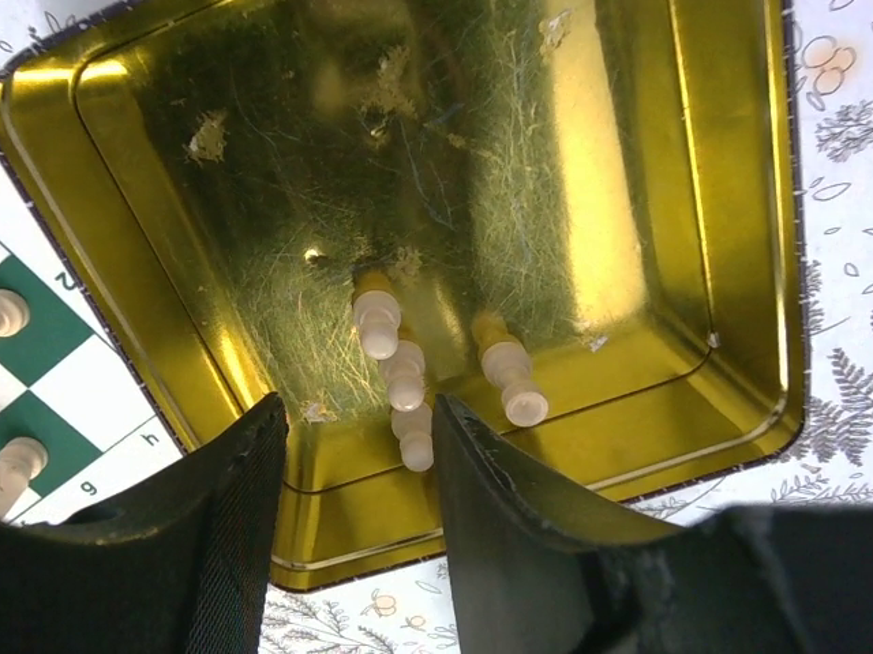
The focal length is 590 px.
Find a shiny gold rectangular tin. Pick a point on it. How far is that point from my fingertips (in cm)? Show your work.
Where the fingertips would meet: pixel (361, 406), depth ≈ 14.9 cm
Shiny gold rectangular tin: pixel (521, 150), depth ≈ 18.0 cm
Ahead = object depth - fingertip depth = 18.0 - 14.9 = 3.1 cm
Right of the fingertips ≈ 4.9 cm
Down from the fingertips ≈ -7.4 cm
Distance = √(ahead² + right² + down²) = √(3.1² + 4.9² + (-7.4)²) = 9.4 cm
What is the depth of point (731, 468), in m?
0.171
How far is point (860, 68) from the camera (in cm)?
17.6
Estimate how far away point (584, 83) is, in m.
0.172
